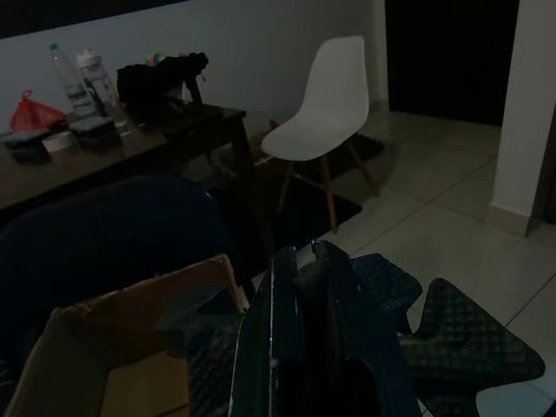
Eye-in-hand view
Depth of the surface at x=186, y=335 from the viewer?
~96 millimeters.
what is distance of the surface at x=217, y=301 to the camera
~110 millimeters.
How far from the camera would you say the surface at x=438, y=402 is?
~83 millimeters.
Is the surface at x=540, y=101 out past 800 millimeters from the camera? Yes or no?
Yes.
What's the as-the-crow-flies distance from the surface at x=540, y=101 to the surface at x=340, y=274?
~1321 millimeters.
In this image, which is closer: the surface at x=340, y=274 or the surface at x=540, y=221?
The surface at x=340, y=274.
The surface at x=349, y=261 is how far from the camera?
~93 millimeters.
